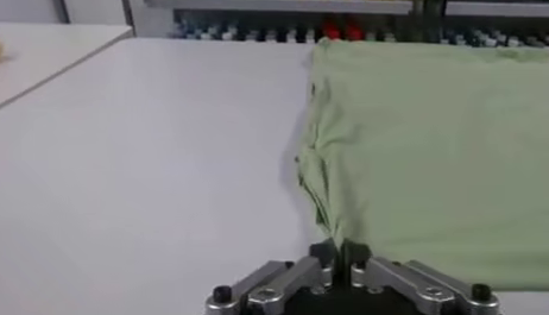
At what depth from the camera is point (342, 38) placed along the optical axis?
1.375 metres

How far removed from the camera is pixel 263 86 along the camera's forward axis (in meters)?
0.452

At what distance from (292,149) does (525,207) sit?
0.187 meters

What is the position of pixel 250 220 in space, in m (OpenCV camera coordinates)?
(-0.015, 0.042, 0.265)

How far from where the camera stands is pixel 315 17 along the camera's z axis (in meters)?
1.489

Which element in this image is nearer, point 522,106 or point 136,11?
point 522,106

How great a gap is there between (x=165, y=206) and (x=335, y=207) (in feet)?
0.384

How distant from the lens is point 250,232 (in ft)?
0.838

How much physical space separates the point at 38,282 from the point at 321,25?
1362 mm

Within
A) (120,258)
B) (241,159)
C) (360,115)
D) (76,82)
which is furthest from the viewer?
(76,82)

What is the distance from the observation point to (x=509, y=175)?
0.974 ft

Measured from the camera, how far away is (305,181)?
28.9 cm

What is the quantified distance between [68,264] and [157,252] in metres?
0.048

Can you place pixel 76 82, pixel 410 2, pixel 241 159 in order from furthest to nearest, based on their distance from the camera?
pixel 410 2 > pixel 76 82 > pixel 241 159

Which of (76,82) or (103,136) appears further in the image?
(76,82)

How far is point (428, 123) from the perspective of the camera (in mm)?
369

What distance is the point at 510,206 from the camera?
27.0 cm

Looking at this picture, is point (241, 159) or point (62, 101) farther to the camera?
point (62, 101)

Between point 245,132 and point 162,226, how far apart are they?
0.132m

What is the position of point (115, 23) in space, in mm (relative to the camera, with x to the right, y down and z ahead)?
(-804, -687, 2091)

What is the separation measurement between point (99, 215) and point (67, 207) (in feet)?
0.083

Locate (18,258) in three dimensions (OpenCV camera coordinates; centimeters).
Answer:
(-14.6, 5.8, 24.0)

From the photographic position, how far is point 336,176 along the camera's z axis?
0.942ft
